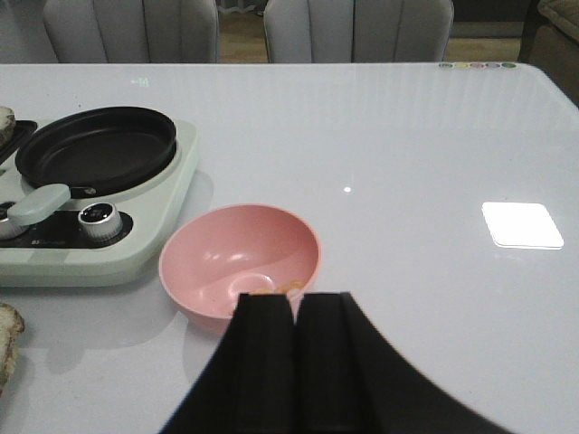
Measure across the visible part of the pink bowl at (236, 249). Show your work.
Physical span ~ 13.0 cm
Edge pixels: (165, 287), (317, 239)
Span in pixels = sqrt((317 - 165)**2 + (287 - 239)**2) = 159 px
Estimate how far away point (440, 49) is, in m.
1.137
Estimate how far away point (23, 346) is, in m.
0.376
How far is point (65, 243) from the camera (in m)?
0.385
